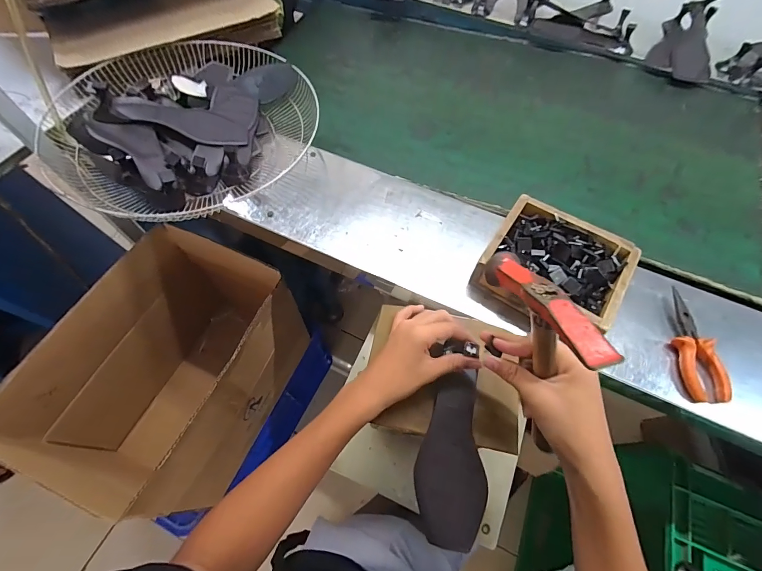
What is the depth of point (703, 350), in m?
0.468
